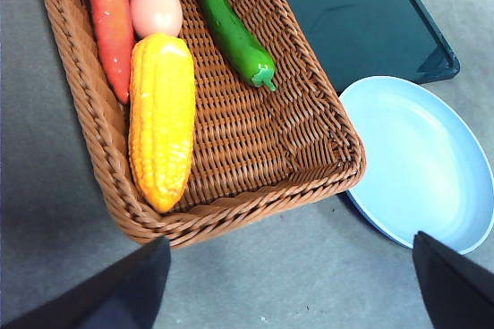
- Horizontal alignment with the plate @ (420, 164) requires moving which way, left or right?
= right
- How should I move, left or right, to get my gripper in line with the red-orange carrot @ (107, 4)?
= left
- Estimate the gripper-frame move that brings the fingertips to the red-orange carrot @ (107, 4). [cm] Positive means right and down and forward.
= [-14.3, -6.4, 22.7]
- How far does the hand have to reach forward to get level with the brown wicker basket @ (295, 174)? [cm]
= 21.6
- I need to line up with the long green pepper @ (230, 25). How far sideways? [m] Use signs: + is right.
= -0.059
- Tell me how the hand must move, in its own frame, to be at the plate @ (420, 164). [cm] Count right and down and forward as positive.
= [13.7, 10.2, 30.2]
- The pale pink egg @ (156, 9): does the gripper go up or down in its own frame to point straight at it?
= up
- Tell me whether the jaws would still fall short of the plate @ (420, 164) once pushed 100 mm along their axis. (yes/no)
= yes
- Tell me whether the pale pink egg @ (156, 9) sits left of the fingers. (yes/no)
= yes
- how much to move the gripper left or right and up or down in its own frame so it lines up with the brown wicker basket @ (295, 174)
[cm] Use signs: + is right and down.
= [0.1, 7.5]
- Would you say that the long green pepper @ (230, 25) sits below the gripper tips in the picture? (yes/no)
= no
